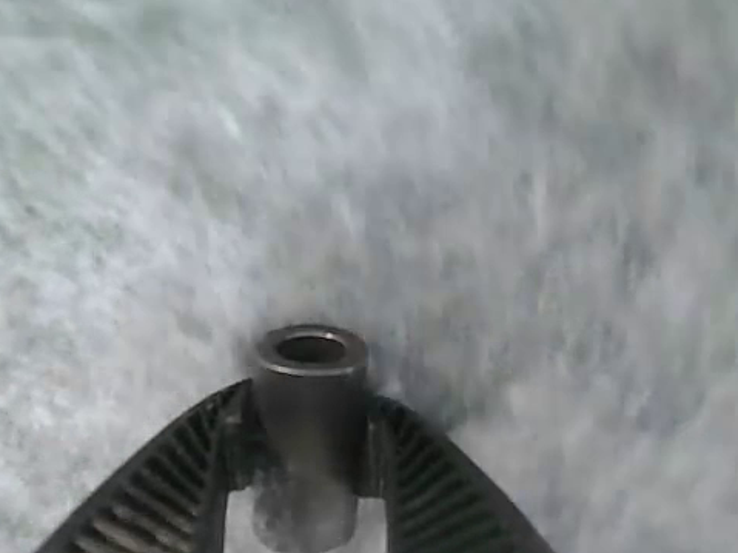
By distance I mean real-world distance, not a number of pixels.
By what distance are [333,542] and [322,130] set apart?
7.0 centimetres

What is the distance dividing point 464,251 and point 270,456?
0.047m

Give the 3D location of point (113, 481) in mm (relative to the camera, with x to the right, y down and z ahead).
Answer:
(-36, 29, 95)

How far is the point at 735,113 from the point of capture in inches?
4.70

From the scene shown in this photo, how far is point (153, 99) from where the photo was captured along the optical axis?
109 millimetres

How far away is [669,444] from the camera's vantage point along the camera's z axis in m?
0.134

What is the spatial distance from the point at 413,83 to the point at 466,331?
0.143 ft

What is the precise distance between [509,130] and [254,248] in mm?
46

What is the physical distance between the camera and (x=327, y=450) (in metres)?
0.110

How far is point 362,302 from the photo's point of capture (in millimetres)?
121

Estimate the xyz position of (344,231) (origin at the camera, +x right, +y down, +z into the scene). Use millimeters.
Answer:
(-4, -8, 117)

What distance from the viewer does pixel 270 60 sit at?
10.9 centimetres

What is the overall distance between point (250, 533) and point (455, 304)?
59 mm

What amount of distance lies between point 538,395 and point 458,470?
0.033 meters

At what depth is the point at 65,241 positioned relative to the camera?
114mm

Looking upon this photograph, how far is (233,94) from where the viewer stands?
110mm

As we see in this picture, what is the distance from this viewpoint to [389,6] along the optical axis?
4.25 inches

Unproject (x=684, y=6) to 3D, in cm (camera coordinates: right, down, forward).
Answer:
(5.0, -4.3, 11.4)
